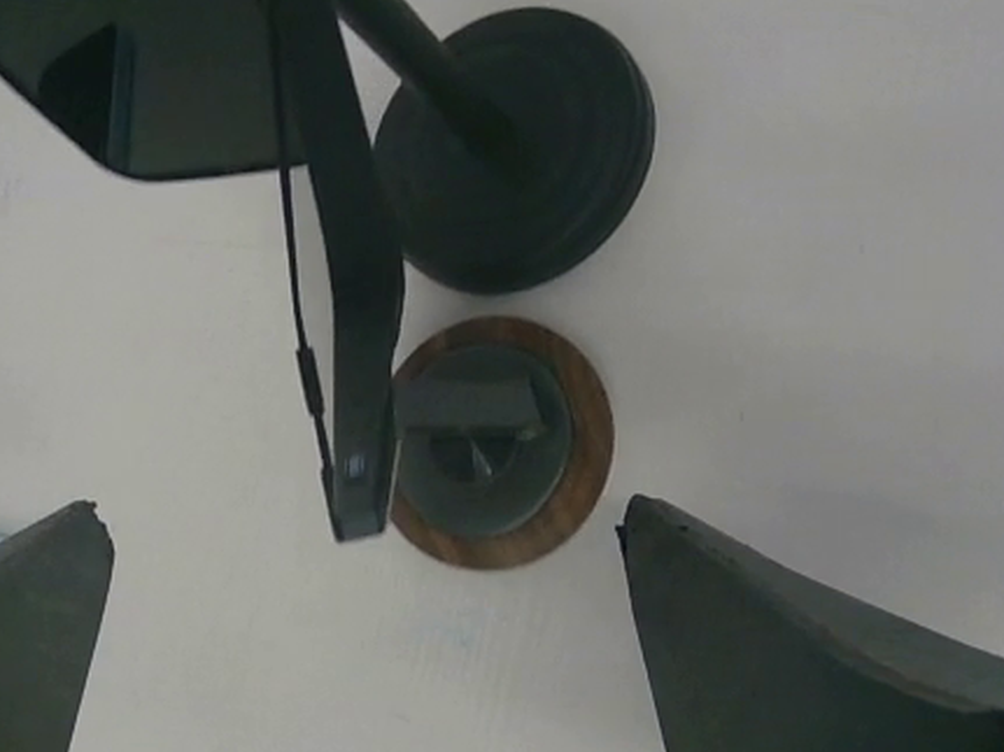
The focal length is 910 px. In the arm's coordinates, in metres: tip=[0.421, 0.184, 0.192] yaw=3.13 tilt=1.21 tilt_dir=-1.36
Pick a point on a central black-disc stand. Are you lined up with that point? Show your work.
Central black-disc stand: at (525, 159)
Spot straight below the gripper: (648, 589)
Offset right in the picture ~ -0.027 m
Offset up in the picture ~ 0.154 m
Picture right, in the arm's axes = (cos(yaw), sin(yaw)) = (cos(3.13), sin(3.13)) = (-1.000, 0.012)
Picture up, in the arm's axes = (-sin(yaw), cos(yaw)) = (-0.012, -1.000)
Move = offset right * picture right + offset up * picture up = -0.027 * (-1.000, 0.012) + 0.154 * (-0.012, -1.000) = (0.025, -0.154) m
Target = tip + move = (0.421, 0.184) + (0.025, -0.154) = (0.446, 0.030) m
Length of the move = sqrt(0.025**2 + (-0.154)**2) = 0.156 m
Lined up (within 0.02 m)? 0.156 >= 0.02, so no
